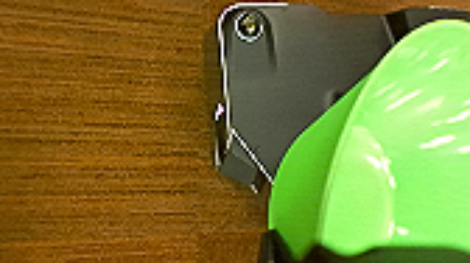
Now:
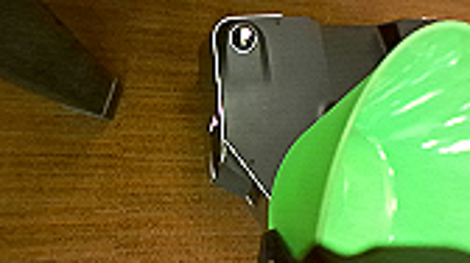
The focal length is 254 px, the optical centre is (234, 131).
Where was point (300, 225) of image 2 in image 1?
on the gripper
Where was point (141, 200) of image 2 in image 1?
[162, 139]
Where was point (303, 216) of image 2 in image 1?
on the gripper
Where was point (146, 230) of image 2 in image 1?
[167, 168]
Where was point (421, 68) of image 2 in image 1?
moved
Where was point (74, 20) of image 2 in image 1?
out of view
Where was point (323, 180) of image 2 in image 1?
on the gripper
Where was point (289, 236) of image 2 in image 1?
on the gripper
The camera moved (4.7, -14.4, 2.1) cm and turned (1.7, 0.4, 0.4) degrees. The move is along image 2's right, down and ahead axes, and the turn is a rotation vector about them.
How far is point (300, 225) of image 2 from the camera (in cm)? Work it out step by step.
In image 1: it moves with the camera, so can't triangulate
Depth by eye ≈ 10.8 cm
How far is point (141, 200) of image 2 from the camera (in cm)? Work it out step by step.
In image 1: (162, 139)
Lens distortion: small
With the camera's turn undone = (162, 139) rotated by (-1.7, -0.4, -0.4) degrees = (160, 147)
Parallax in y = 147 - 200 = -53 px
Pixels from centre = 147 - 131 = 16 px
Depth = (focal length · move down - pixels from centre · move ahead) / parallax = (254 · (-14.4) - 16 · 2.1) / (-53) = (-3657.6 - 33.6) / (-53) = -3691.2 / (-53) = 69.6 cm
